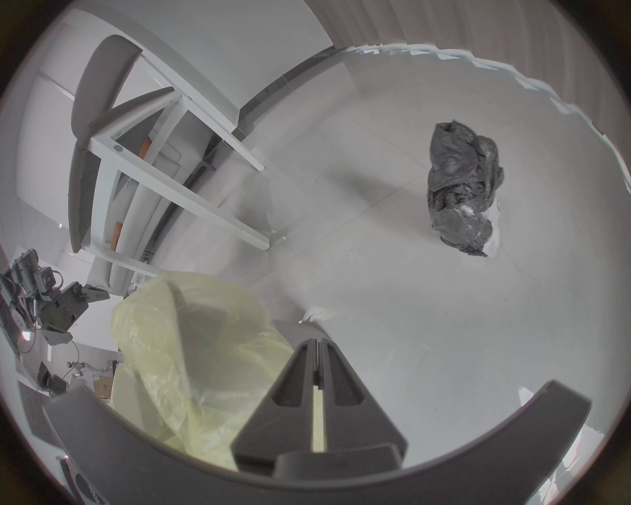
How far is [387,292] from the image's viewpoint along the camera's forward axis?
253mm

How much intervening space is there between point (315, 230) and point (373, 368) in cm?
28.4

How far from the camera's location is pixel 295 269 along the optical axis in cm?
36.1

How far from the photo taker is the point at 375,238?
11.48 inches

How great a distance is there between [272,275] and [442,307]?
0.338 meters

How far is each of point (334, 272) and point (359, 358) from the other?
15.3 cm

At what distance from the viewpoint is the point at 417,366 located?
192mm

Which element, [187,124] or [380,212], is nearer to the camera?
[380,212]

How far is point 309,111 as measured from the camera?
0.634m

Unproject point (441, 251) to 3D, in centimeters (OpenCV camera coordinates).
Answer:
(19.9, -0.5, 22.6)

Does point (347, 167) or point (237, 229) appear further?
point (347, 167)

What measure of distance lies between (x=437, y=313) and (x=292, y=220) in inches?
14.03

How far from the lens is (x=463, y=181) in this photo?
122 mm

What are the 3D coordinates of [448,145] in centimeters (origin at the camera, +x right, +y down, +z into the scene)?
(12.4, -10.0, 11.4)

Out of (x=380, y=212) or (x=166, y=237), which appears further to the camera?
(x=166, y=237)

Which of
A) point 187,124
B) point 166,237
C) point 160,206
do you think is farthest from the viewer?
point 166,237

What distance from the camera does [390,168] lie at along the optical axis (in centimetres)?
32.1

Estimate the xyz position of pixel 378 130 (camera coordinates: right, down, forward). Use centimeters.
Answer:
(17.3, -32.8, 37.6)

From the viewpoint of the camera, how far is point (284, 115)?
77.3 cm

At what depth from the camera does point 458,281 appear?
20.1cm

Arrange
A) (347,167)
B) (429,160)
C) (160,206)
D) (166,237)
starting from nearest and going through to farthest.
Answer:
(429,160) → (347,167) → (160,206) → (166,237)

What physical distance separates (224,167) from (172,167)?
1.321 feet

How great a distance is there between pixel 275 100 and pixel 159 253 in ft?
5.462
